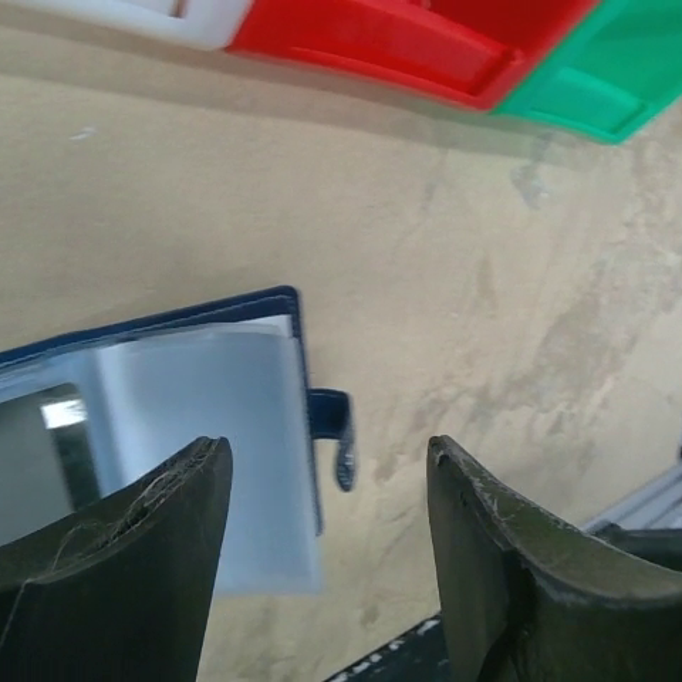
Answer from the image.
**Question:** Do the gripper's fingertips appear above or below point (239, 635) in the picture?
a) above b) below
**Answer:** a

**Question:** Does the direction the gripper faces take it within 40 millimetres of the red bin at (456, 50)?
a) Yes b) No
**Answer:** b

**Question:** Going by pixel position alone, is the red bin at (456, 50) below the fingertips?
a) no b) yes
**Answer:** a

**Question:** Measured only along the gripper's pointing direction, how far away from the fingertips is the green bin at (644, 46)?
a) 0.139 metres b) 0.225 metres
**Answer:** b

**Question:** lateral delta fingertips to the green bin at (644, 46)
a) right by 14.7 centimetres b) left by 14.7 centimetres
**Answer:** a

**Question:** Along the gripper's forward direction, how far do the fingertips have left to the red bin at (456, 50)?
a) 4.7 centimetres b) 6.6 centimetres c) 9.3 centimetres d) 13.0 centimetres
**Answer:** d

